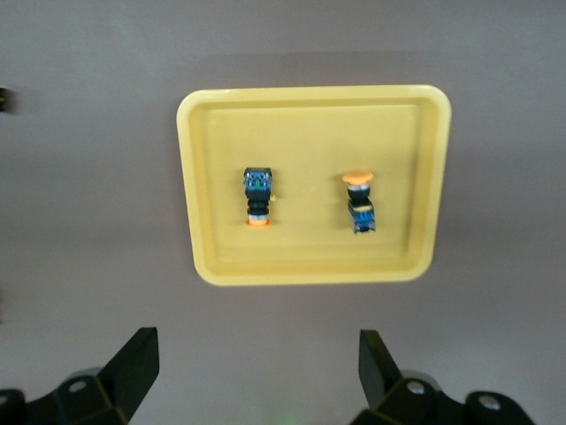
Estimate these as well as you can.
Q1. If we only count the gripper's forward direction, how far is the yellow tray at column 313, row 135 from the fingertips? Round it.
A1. Approx. 12 inches.

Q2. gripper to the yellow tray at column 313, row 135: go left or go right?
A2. Right.

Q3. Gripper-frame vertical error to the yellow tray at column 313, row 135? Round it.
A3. 5 inches up.

